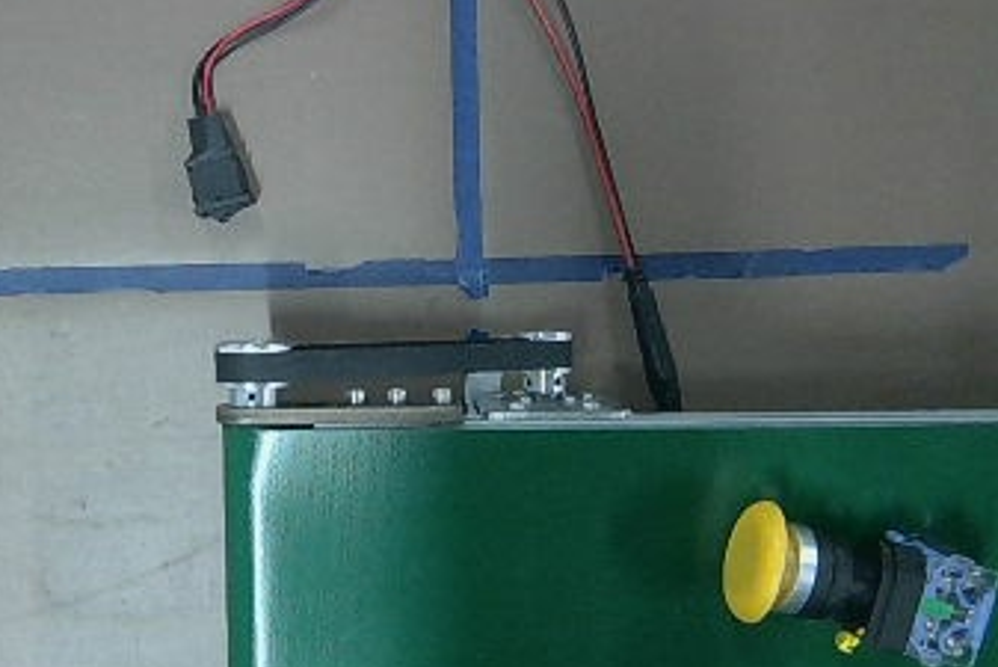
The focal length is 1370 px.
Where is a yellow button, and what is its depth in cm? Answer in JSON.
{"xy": [762, 561], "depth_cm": 43.4}
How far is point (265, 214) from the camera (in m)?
0.516
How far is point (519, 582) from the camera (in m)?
0.449
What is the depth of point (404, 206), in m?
0.515
